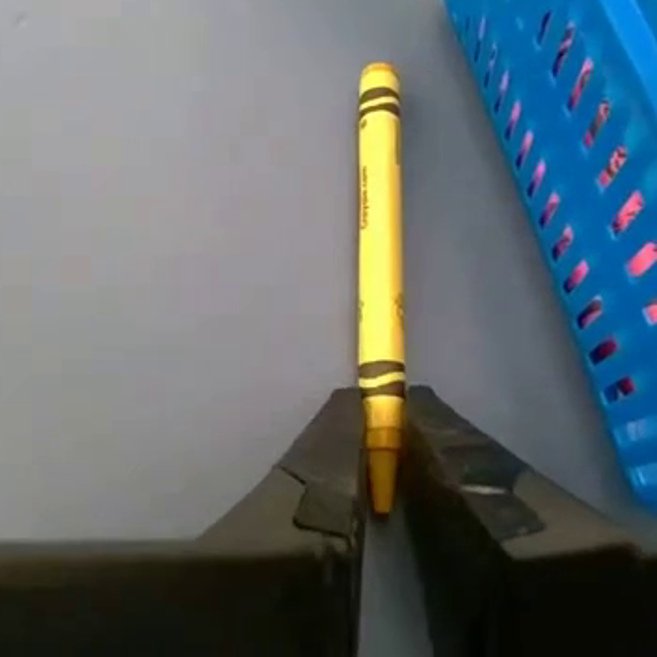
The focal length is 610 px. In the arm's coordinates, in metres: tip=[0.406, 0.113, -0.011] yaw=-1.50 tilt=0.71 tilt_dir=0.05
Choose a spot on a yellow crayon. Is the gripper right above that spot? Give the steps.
Yellow crayon: at (378, 248)
Going straight down, the gripper lands at: (384, 422)
Gap right in the picture ≈ -0.001 m
Gap up in the picture ≈ 0.029 m
Picture right, in the arm's axes = (cos(yaw), sin(yaw)) = (cos(-1.50), sin(-1.50)) = (0.071, -0.997)
Picture up, in the arm's axes = (-sin(yaw), cos(yaw)) = (0.997, 0.071)
Move = gap right * picture right + gap up * picture up = -0.001 * (0.071, -0.997) + 0.029 * (0.997, 0.071) = (0.029, 0.003) m
New position = tip + move = (0.406, 0.113) + (0.029, 0.003) = (0.435, 0.116) m
Length of the move = sqrt(0.029^2 + 0.003^2) = 0.029 m
Lined up (within 0.02 m)? 0.029 >= 0.02, so no
